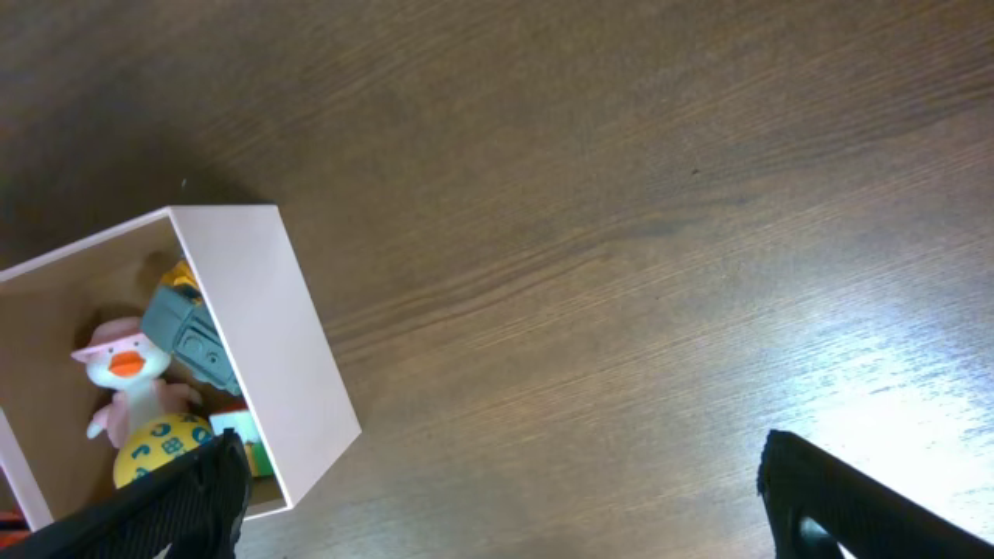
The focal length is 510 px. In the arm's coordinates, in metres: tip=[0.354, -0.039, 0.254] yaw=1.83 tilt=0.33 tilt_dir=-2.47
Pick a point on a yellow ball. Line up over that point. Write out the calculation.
Yellow ball: pixel (174, 434)
Where the gripper would land: (546, 281)
Offset right in the picture ≈ -0.243 m
Offset up in the picture ≈ -0.099 m
Picture right, in the arm's axes = (cos(yaw), sin(yaw)) = (cos(1.83), sin(1.83)) = (-0.256, 0.967)
Picture up, in the arm's axes = (-sin(yaw), cos(yaw)) = (-0.967, -0.256)
Move = offset right × picture right + offset up × picture up = -0.243 × (-0.256, 0.967) + (-0.099) × (-0.967, -0.256) = (0.158, -0.210) m
Goal = tip + move = (0.354, -0.039) + (0.158, -0.210) = (0.512, -0.249) m
Length of the move = √(0.158² + (-0.210)²) = 0.263 m
Lined up before moving (within 0.02 m)? 0.263 ≥ 0.02, so no
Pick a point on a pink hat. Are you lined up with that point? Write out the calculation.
Pink hat: pixel (118, 328)
Where the gripper would land: (546, 281)
Offset right in the picture ≈ -0.311 m
Offset up in the picture ≈ -0.038 m
Picture right, in the arm's axes = (cos(yaw), sin(yaw)) = (cos(1.83), sin(1.83)) = (-0.256, 0.967)
Picture up, in the arm's axes = (-sin(yaw), cos(yaw)) = (-0.967, -0.256)
Move = offset right × picture right + offset up × picture up = -0.311 × (-0.256, 0.967) + (-0.038) × (-0.967, -0.256) = (0.116, -0.291) m
Goal = tip + move = (0.354, -0.039) + (0.116, -0.291) = (0.470, -0.330) m
Length of the move = √(0.116² + (-0.291)²) = 0.313 m
Lined up (within 0.02 m)? 0.313 ≥ 0.02, so no
